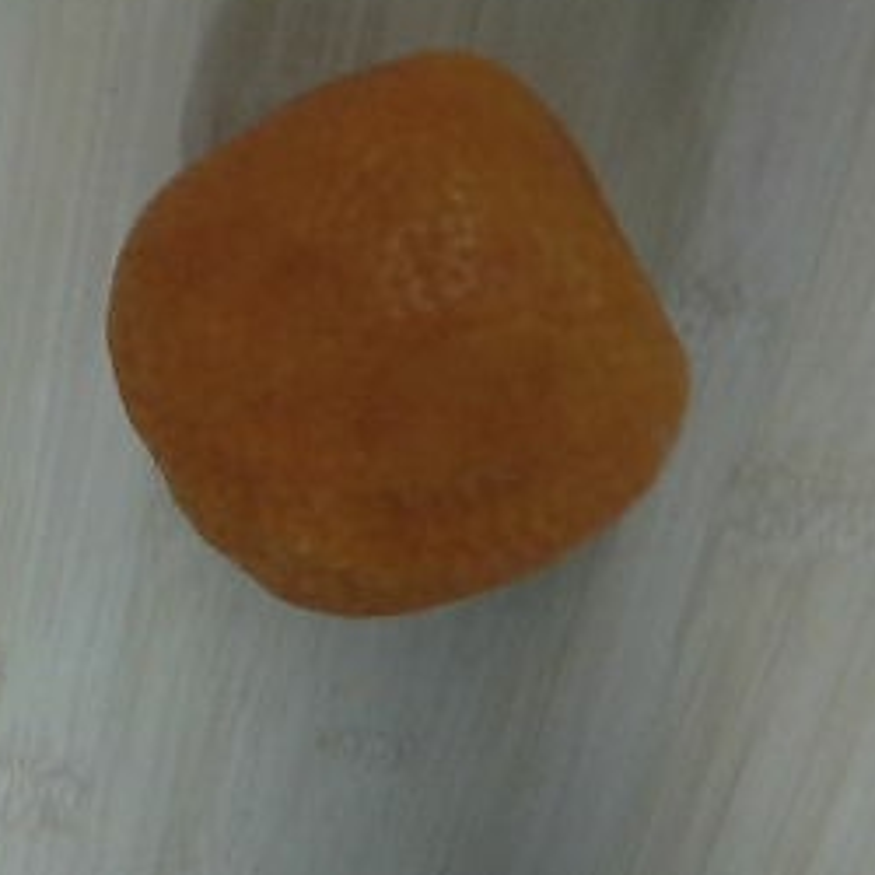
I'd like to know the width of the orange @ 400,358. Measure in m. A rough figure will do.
0.06 m, roughly.

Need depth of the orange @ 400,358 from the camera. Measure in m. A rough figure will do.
Approximately 0.19 m.

